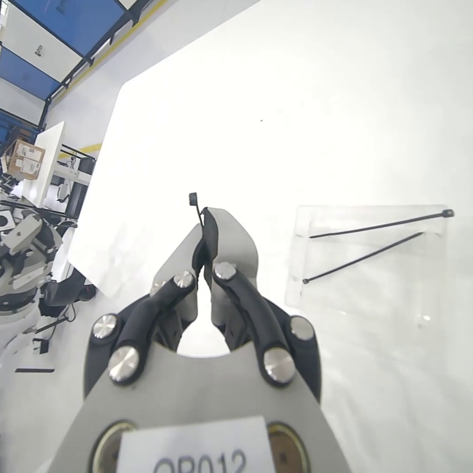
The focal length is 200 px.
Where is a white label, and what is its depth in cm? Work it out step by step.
Position in the image: (235, 445)
Edges: (120, 444), (269, 444)
Span in pixels = 269 − 120 = 149 px
Actual span ≈ 3.3 cm
Depth = focal length × actual span ÷ span in pixels = 200 × 3.3 ÷ 149 = 4.4 cm
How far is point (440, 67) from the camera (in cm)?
17.5
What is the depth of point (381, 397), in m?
0.152
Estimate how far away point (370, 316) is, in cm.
16.9
